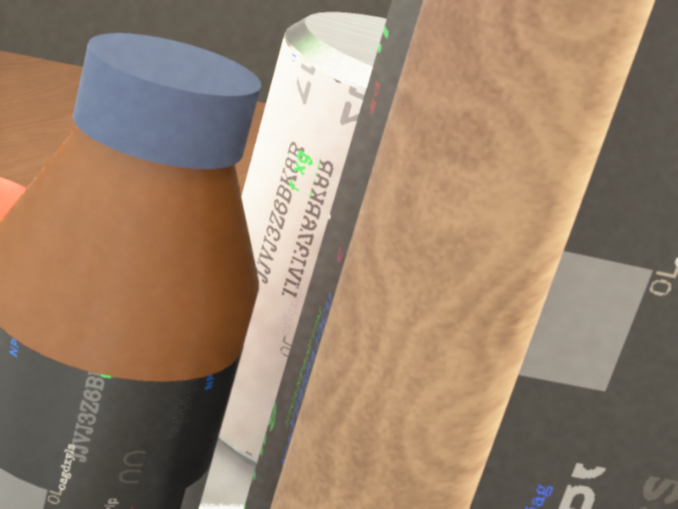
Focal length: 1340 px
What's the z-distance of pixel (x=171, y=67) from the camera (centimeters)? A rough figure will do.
22 cm

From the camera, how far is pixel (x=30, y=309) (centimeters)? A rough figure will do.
22 cm

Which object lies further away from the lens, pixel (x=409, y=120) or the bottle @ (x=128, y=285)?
the bottle @ (x=128, y=285)

